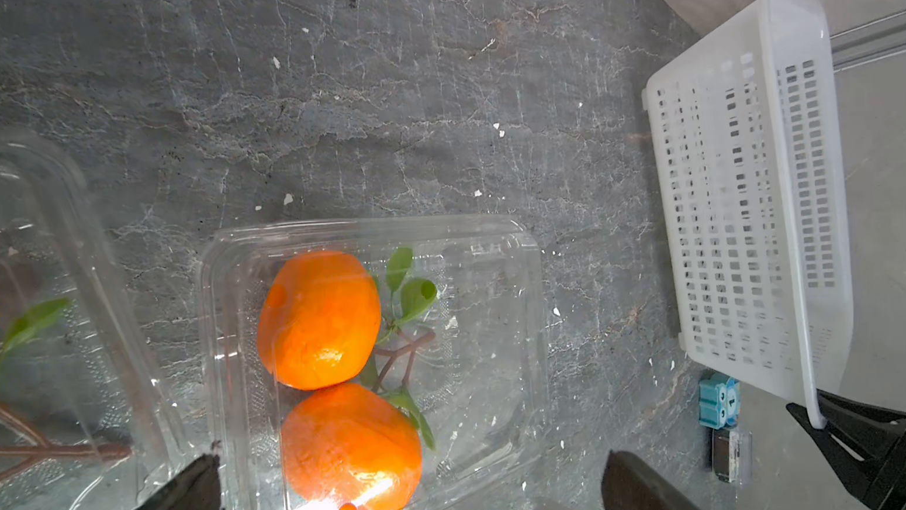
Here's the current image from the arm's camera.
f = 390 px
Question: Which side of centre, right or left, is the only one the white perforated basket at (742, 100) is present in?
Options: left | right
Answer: right

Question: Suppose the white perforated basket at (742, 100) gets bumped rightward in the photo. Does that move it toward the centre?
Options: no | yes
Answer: no

